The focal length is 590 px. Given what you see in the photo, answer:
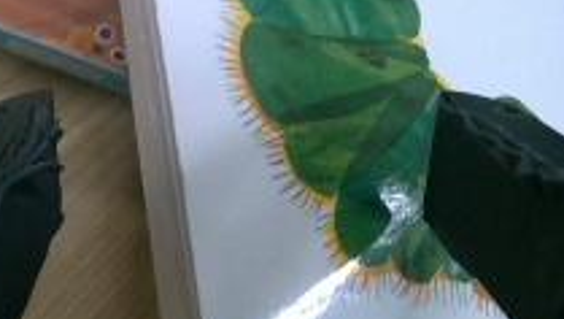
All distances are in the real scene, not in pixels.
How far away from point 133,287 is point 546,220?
87 mm

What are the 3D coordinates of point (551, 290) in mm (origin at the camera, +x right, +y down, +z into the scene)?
(31, 15, 75)

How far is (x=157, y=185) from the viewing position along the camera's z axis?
3.29 inches

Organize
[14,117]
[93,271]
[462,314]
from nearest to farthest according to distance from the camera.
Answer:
[14,117]
[462,314]
[93,271]

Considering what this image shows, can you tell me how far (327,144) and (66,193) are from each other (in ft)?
0.207

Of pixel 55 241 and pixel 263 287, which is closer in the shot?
pixel 263 287

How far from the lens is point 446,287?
0.334 feet

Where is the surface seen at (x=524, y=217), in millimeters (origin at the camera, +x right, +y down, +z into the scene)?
(29, 7, 78)

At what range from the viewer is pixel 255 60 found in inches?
3.54

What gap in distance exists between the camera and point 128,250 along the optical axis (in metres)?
0.130

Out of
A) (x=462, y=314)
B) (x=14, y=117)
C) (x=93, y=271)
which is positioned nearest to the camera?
(x=14, y=117)

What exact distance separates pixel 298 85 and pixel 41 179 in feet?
0.137

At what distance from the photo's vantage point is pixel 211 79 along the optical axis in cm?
8.5

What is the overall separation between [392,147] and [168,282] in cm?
4.3

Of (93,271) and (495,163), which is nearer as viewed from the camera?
(495,163)

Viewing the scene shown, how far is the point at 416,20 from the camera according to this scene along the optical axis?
0.111 meters

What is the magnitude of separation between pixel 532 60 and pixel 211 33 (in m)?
0.078

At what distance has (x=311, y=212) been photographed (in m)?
0.090

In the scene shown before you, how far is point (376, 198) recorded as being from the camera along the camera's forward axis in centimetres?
9.7

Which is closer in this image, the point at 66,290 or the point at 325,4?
the point at 325,4

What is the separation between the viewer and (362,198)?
96mm

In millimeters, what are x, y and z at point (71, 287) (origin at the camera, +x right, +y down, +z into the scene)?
(-45, 28, 122)
